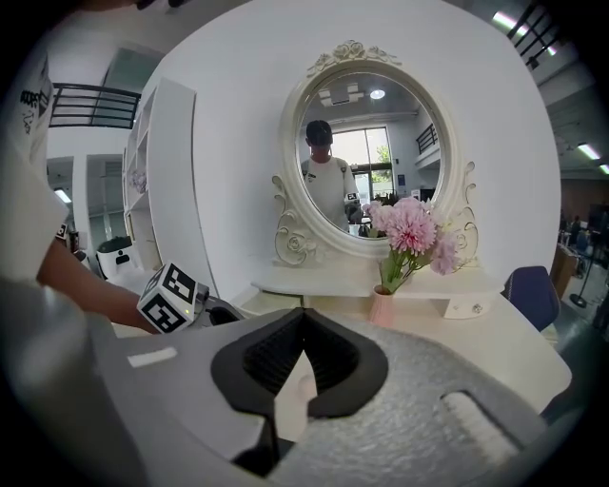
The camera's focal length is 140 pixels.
> Note to self: check how much farther the spot at pixel (x=322, y=285) is from the camera than the spot at pixel (x=363, y=324). Report lengths in millimeters.
302 mm
> How much is the distance from the spot at pixel (x=322, y=285) to the spot at pixel (x=304, y=278) in millimeters?
71 mm
> How far is the spot at pixel (x=324, y=185) from where the picture was taken in millimeters?
432 mm
> Tell me the distance from the viewpoint to the spot at pixel (x=304, y=278). Report lengths in millimeters.
431 mm
> closer one? the spot at pixel (x=324, y=240) / the spot at pixel (x=383, y=302)
the spot at pixel (x=383, y=302)
> Now find how far the spot at pixel (x=383, y=302) is from the spot at pixel (x=324, y=185). Report lengths in millimeters.
358 mm
